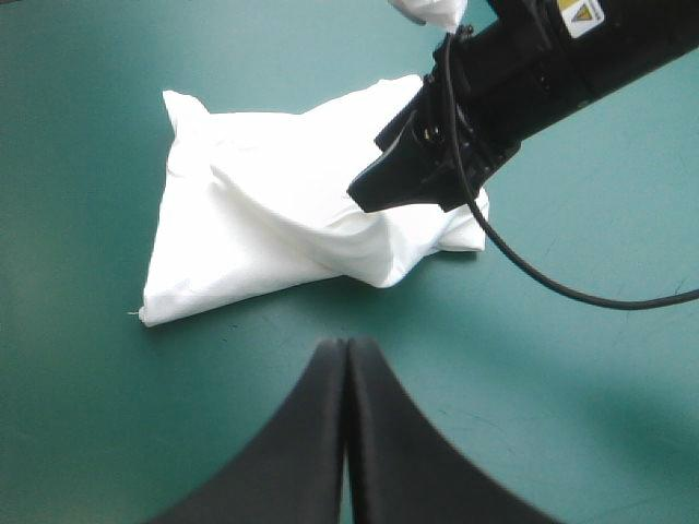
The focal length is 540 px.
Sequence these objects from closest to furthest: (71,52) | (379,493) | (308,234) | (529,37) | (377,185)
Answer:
(379,493)
(529,37)
(377,185)
(308,234)
(71,52)

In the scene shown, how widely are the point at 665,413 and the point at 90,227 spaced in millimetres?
493

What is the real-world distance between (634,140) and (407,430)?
0.54m

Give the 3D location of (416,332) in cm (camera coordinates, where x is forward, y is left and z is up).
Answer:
(44.1, -5.9, -8.0)

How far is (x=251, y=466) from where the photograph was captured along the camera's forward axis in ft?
0.23

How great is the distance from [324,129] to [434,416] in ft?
0.86

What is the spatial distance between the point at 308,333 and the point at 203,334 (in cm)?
8.4

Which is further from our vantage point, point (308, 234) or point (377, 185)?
point (308, 234)

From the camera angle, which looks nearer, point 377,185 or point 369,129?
point 377,185

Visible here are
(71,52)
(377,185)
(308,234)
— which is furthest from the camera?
(71,52)

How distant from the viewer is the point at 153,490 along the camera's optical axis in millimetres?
386

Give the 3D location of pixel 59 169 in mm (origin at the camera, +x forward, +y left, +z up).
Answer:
(500, 262, 60)

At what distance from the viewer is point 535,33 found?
0.24m

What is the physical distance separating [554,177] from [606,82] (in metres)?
0.28

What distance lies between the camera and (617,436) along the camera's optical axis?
1.349ft

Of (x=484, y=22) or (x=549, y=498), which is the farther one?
(x=484, y=22)

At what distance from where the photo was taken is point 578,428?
0.41 metres

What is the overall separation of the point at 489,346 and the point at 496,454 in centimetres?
8.1

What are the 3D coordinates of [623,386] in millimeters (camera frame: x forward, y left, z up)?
(428, -218, -119)

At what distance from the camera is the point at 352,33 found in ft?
1.92

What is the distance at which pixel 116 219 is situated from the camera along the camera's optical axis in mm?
479

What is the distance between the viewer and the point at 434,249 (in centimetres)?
47.1

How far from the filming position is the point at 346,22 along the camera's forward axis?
59.4cm
